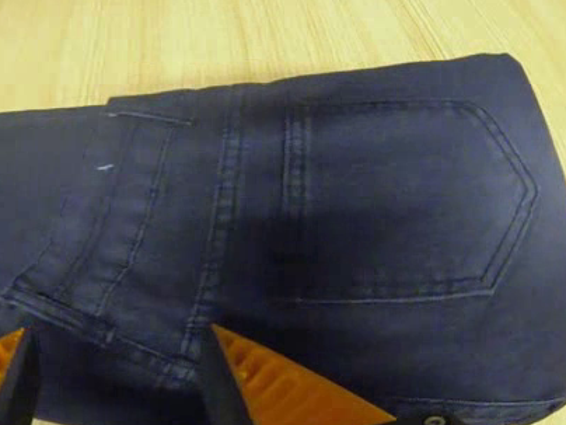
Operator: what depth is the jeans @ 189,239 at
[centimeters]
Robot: 20.5
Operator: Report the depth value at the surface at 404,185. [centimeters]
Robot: 21.9
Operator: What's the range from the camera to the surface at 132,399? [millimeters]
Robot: 173
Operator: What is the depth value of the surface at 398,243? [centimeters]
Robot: 20.5
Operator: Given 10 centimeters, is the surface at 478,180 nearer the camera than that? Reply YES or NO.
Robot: NO
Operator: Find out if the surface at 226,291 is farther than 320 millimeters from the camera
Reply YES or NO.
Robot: NO
